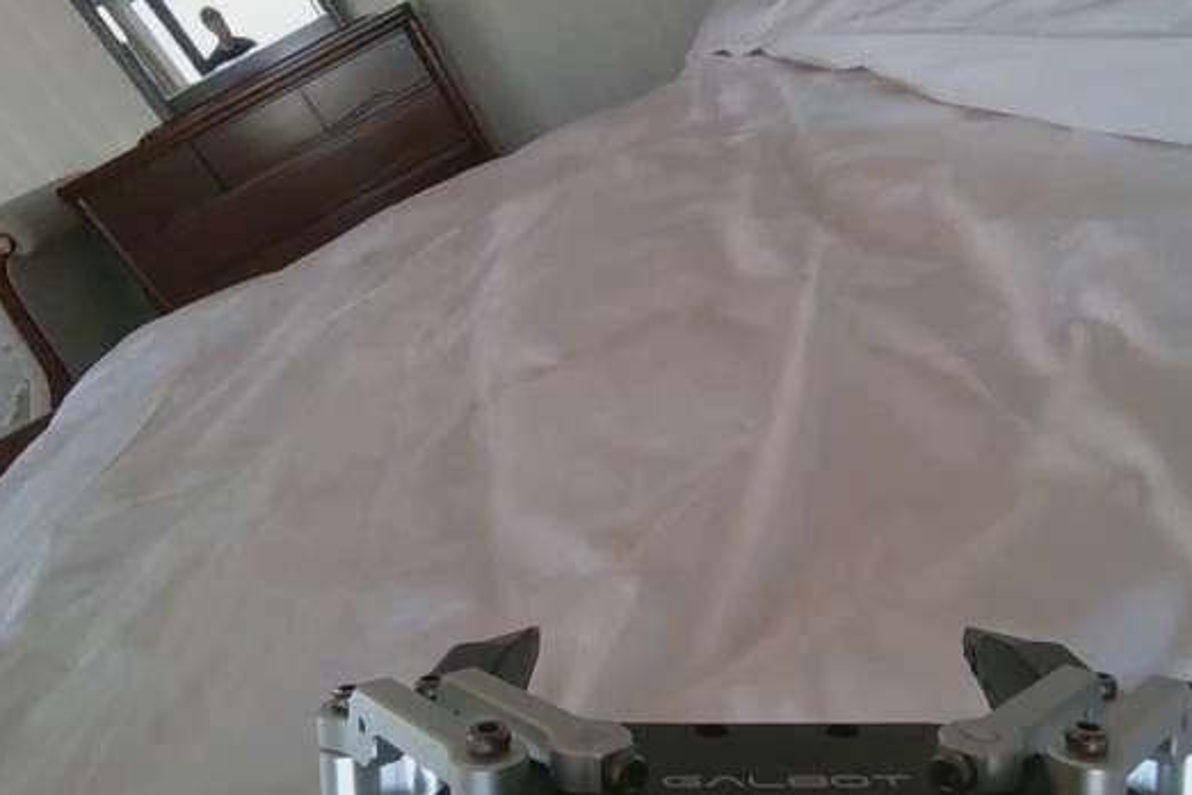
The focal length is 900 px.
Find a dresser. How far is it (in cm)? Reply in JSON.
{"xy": [243, 183], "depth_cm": 261.5}
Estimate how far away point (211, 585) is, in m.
0.530
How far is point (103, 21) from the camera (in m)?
2.697
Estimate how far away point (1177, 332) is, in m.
0.350
